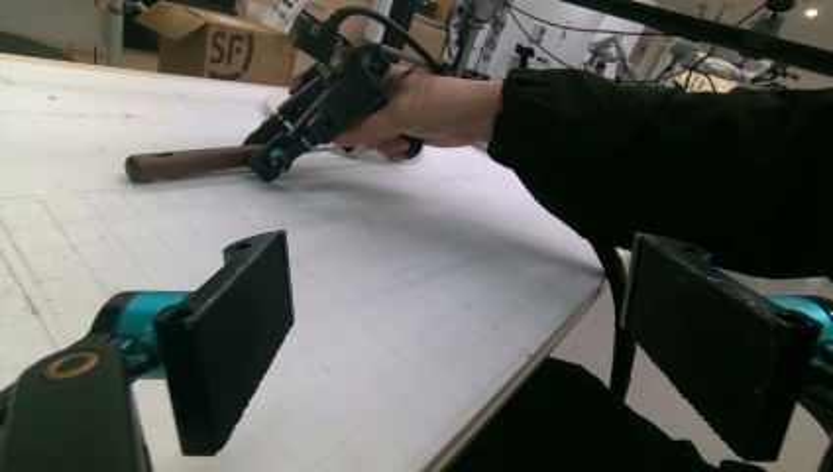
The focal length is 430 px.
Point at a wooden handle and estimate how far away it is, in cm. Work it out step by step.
Pixel: (164, 166)
Endpoints: (126, 169), (245, 159)
Span in pixels = sqrt((245 - 126)^2 + (169 - 159)^2) = 119 px
True span ≈ 8.4 cm
Distance = focal length * true span / span in pixels = 430 * 8.4 / 119 = 30.4 cm
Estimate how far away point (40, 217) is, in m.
0.23
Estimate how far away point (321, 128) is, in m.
0.33
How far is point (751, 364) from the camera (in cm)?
6.6
